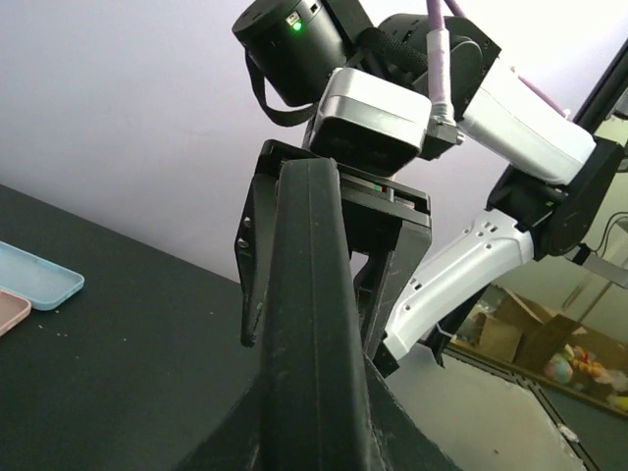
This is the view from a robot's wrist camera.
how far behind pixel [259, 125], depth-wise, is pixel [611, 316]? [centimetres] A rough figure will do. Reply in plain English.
by 197 cm

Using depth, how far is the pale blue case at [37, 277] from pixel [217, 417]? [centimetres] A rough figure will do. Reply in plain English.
About 53 cm, straight-line.

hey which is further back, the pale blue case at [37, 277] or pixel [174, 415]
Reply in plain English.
The pale blue case at [37, 277] is further away.

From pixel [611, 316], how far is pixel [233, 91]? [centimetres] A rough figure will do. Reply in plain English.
I'd say 305 cm.

